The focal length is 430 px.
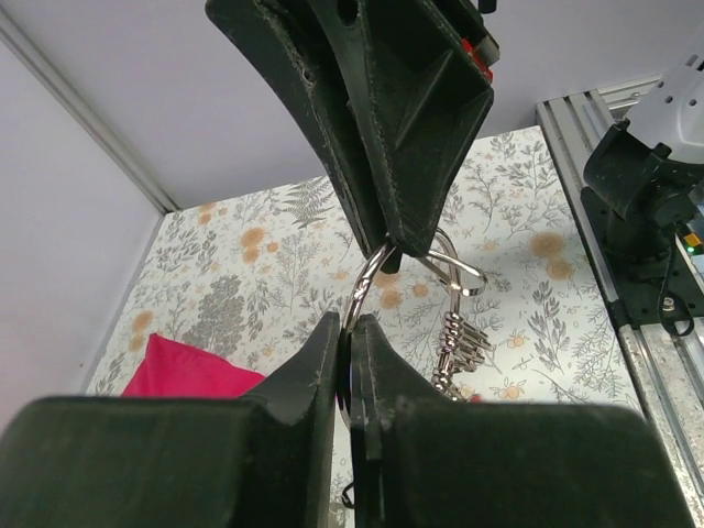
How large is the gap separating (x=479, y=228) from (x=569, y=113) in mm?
255

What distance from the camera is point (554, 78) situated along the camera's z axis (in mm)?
654

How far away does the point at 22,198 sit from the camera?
61.6cm

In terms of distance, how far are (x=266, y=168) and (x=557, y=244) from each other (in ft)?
1.76

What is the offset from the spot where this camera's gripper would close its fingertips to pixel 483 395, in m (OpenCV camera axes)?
(0.136, 0.110, 0.287)

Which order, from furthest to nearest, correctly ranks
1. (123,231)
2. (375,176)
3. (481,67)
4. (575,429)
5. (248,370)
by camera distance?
(123,231)
(248,370)
(481,67)
(375,176)
(575,429)

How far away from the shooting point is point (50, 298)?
63.3cm

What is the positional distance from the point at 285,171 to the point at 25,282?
1.478ft

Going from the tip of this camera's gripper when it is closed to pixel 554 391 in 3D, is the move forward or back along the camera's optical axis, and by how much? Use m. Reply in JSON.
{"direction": "forward", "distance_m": 0.267}

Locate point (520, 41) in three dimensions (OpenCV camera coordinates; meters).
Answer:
(0.241, -0.333, 0.615)

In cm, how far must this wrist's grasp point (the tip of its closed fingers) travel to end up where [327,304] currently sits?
43.0

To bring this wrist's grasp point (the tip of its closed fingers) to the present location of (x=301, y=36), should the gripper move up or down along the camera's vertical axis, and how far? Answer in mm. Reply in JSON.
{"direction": "up", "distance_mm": 102}

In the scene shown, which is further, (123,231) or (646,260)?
(123,231)

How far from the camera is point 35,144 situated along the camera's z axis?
2.127ft

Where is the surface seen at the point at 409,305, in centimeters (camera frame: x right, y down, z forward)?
(6.8, 4.4, 53.3)

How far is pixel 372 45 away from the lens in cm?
13.7

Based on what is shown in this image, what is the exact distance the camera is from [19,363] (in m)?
0.58

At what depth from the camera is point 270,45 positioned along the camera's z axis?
153 mm

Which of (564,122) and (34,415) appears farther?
(564,122)

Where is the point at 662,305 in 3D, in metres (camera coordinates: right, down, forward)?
(0.305, 0.035, 0.418)

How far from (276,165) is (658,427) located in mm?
690

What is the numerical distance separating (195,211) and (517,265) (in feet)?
1.98

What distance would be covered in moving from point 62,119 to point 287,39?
73.4 cm

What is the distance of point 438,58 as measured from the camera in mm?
154

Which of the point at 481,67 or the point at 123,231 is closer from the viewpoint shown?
the point at 481,67

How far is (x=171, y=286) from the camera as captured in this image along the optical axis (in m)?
0.71

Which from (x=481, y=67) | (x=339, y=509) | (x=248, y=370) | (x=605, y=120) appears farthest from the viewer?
(x=605, y=120)
